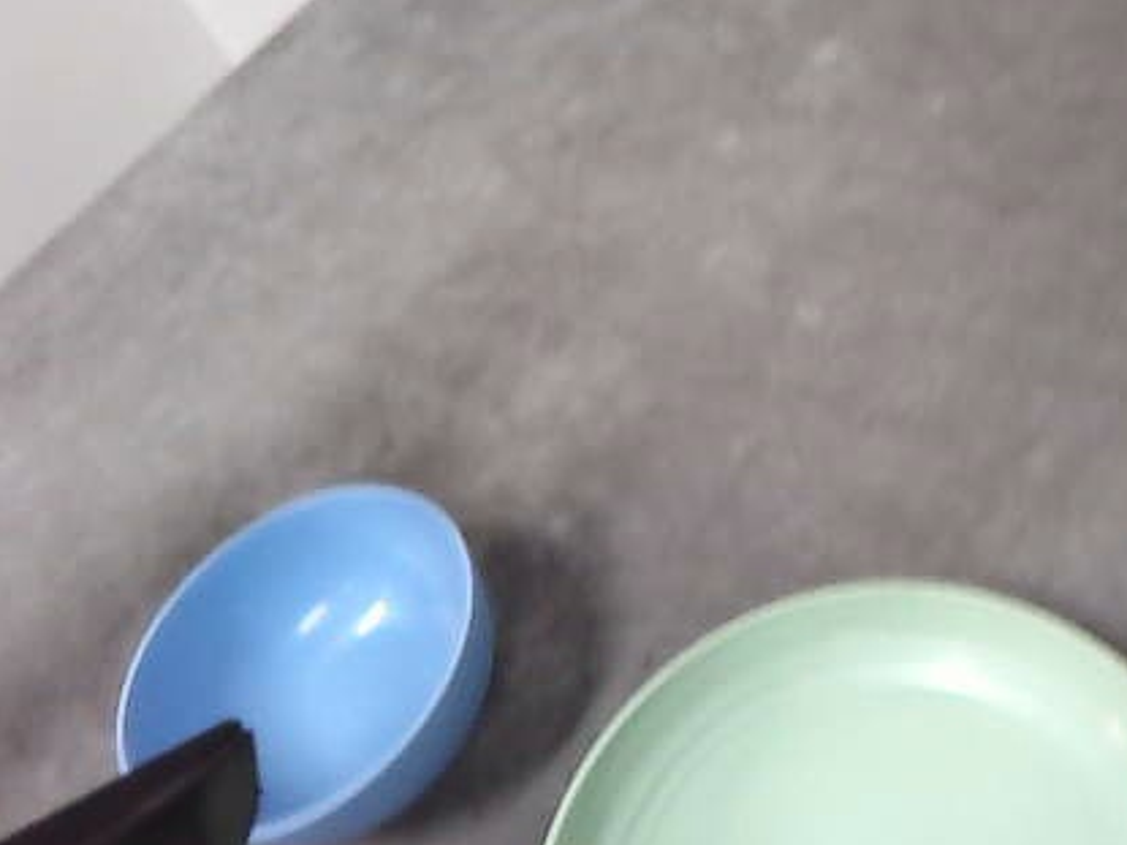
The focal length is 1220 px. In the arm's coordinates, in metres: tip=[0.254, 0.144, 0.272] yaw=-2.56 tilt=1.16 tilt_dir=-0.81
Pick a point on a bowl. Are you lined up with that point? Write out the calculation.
Bowl: at (321, 653)
Where the gripper would land if it went straight down: below the picture
Error right in the picture ≈ -0.243 m
Error up in the picture ≈ 0.209 m
Picture right, in the arm's axes = (cos(yaw), sin(yaw)) = (cos(-2.56), sin(-2.56)) = (-0.836, -0.549)
Picture up, in the arm's axes = (-sin(yaw), cos(yaw)) = (0.549, -0.836)
Move = error right * picture right + error up * picture up = -0.243 * (-0.836, -0.549) + 0.209 * (0.549, -0.836) = (0.318, -0.041) m
Goal = tip + move = (0.254, 0.144) + (0.318, -0.041) = (0.572, 0.103) m
Distance to move = sqrt(0.318^2 + (-0.041)^2) = 0.321 m
Lined up (within 0.02 m)? 0.321 >= 0.02, so no
